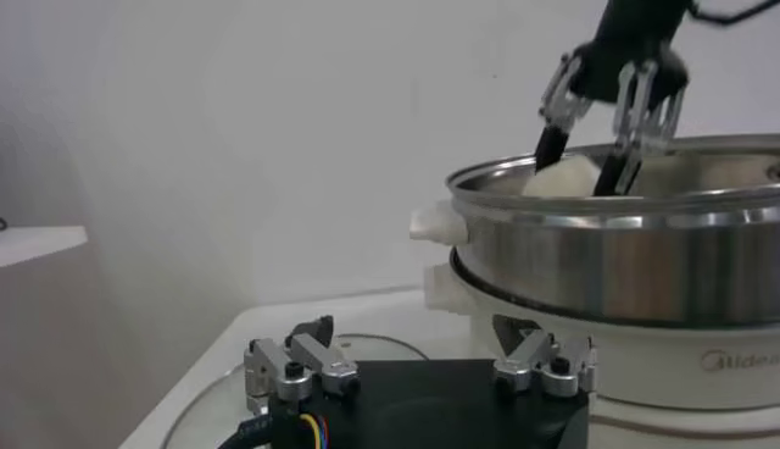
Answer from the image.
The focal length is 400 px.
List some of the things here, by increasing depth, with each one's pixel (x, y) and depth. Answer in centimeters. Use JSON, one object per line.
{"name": "silver steamer pot", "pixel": [695, 243], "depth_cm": 19.8}
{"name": "white electric cooker", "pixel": [674, 282], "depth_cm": 20.6}

